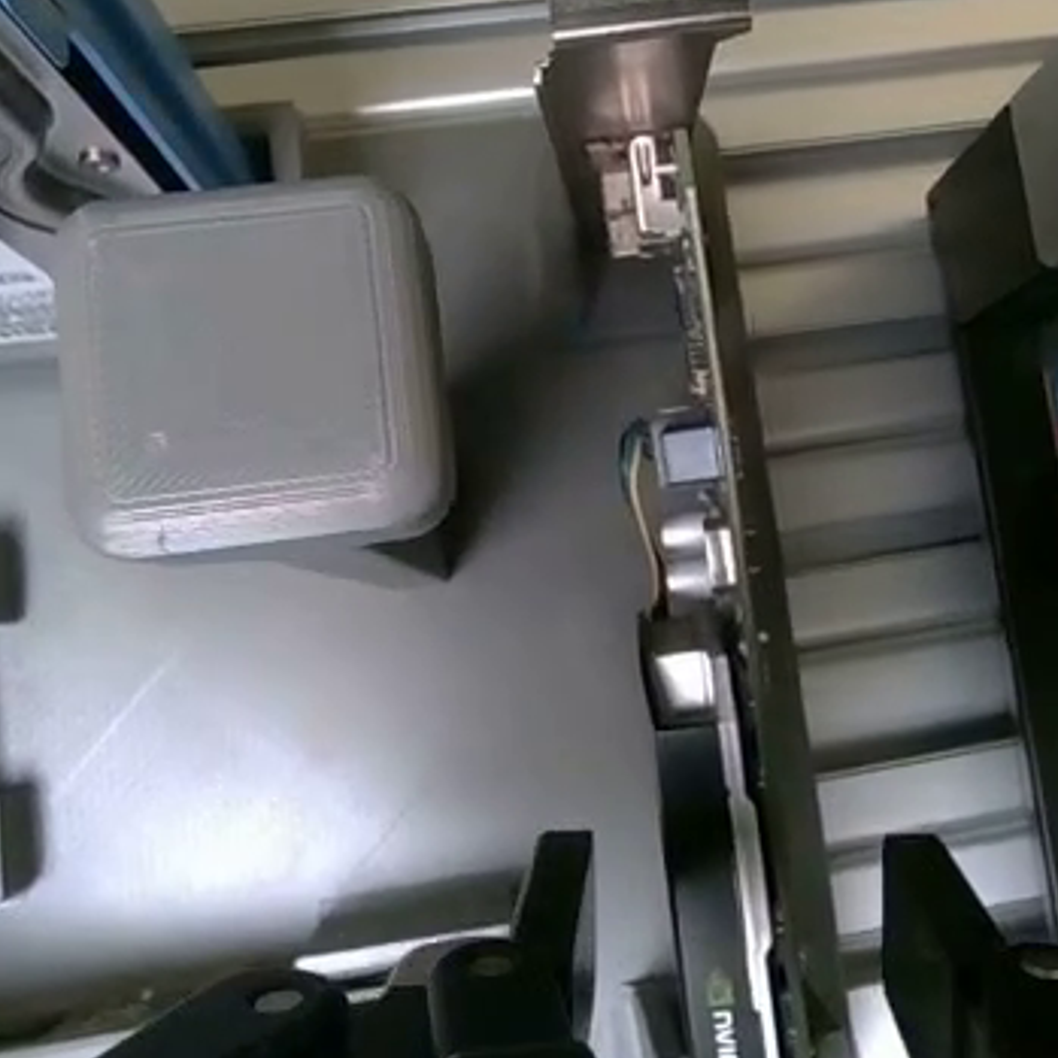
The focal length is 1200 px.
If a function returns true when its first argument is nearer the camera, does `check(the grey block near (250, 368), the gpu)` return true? Yes
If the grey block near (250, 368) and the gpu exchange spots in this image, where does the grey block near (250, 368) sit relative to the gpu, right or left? Right
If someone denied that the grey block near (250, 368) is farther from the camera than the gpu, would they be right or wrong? Right
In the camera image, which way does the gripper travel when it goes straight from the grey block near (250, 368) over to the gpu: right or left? Right
